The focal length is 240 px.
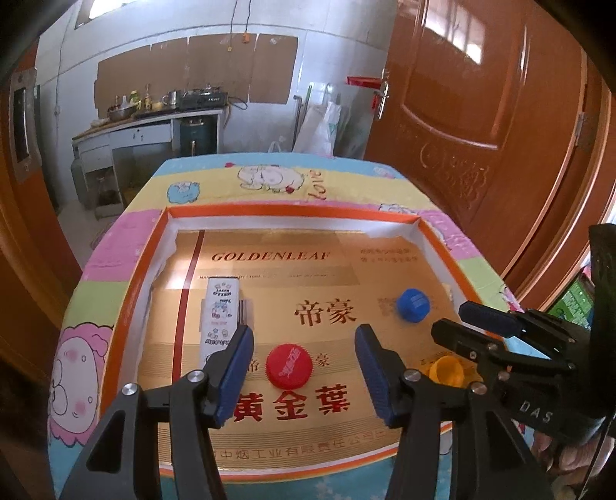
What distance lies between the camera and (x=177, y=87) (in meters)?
1.279

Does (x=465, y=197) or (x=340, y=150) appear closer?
(x=465, y=197)

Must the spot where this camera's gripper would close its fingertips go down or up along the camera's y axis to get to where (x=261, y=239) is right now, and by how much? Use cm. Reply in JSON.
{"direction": "up", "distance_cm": 6.5}

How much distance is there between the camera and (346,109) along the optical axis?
1612 millimetres

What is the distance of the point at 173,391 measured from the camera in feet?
0.226

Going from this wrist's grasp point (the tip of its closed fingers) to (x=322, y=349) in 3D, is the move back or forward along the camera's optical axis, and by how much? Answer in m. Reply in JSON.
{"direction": "forward", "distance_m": 0.031}

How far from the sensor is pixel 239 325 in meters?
0.122

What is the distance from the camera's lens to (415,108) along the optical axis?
25.58 inches

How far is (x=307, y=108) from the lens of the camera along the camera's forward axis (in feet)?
5.536

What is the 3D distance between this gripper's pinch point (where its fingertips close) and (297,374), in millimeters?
31

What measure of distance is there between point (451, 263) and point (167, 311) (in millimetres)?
276

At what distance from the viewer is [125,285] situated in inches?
6.71

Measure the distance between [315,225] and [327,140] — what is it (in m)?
1.275

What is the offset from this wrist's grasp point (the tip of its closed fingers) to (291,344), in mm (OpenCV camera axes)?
(-9, 15, 18)

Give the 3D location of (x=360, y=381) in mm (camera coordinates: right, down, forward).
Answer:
(38, 79, 148)

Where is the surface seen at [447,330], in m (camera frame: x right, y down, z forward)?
(0.094, 0.041, 0.133)

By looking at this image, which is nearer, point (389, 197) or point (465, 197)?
point (389, 197)

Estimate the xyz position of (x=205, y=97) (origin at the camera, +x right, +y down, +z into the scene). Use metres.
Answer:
(-0.645, -1.102, 1.116)

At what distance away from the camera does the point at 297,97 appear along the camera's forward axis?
5.357 feet

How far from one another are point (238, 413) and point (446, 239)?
0.352 m

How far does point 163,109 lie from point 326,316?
1.751 m

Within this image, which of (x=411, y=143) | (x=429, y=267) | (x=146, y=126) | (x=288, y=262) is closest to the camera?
(x=288, y=262)

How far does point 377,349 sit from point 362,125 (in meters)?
1.684

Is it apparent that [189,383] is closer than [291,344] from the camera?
Yes

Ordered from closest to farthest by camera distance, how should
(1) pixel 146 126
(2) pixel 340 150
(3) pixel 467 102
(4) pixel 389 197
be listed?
(4) pixel 389 197
(3) pixel 467 102
(1) pixel 146 126
(2) pixel 340 150

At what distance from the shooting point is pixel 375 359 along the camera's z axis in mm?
85

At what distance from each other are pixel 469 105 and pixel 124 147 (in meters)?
1.940
